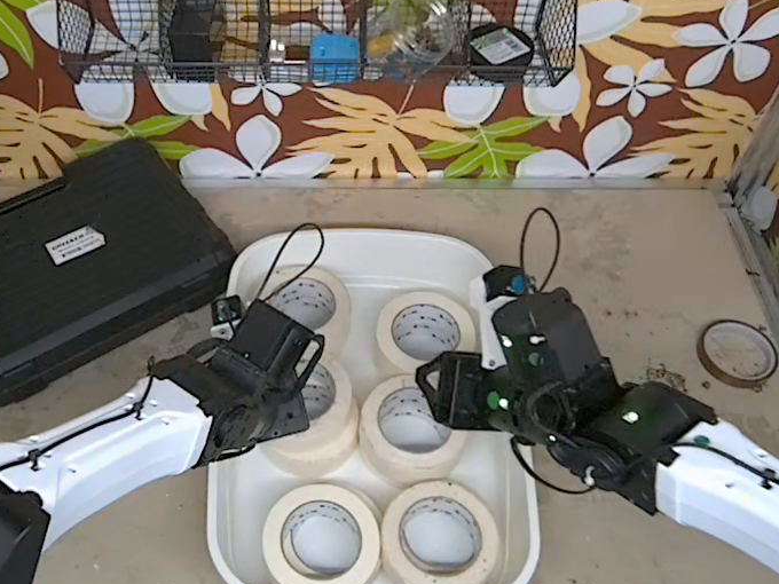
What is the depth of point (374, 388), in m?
0.929
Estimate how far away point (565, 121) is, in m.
1.198
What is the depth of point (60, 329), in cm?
99.2
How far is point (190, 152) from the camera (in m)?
1.244
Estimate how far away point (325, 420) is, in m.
0.910
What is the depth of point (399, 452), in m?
0.881
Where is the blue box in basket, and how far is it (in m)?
(336, 56), 0.969 m
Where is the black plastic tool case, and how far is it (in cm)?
(32, 283), 104.1 cm
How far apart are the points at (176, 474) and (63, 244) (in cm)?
51.8
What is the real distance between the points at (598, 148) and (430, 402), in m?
0.636
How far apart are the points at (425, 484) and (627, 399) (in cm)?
28.8
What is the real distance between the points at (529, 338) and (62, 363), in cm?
58.6
